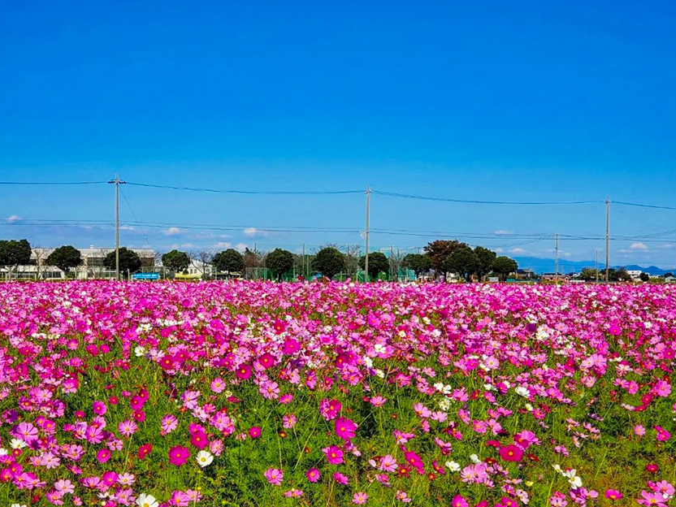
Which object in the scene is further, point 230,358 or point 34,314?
point 34,314

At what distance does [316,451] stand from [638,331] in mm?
5166

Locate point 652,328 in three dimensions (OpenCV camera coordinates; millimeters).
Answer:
(3559, 854, 7304)

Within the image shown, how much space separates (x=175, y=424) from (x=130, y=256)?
232 ft

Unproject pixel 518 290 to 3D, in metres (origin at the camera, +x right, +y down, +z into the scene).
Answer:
(3.44, 0.71, 12.19)

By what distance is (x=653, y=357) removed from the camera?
6.09 meters

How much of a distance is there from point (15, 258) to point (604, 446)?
70.8 metres

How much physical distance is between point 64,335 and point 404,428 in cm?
349

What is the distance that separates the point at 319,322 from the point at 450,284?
29.7 feet

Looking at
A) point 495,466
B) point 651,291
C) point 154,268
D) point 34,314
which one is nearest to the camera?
point 495,466

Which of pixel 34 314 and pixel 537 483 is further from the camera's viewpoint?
pixel 34 314

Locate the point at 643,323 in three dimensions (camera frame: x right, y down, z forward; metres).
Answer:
(3.66, 0.85, 7.73)

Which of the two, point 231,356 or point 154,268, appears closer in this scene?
point 231,356

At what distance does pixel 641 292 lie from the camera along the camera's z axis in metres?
13.3

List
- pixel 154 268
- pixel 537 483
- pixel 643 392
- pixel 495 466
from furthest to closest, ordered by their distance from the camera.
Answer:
1. pixel 154 268
2. pixel 643 392
3. pixel 537 483
4. pixel 495 466

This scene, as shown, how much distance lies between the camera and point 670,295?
12169 mm

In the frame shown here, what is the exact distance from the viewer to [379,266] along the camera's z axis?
215 ft

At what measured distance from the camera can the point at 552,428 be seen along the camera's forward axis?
4.75m

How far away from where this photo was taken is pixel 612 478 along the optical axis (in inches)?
178

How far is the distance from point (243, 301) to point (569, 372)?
225 inches

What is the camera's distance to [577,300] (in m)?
11.3

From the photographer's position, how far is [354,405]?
15.7 feet

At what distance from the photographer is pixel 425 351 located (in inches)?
200
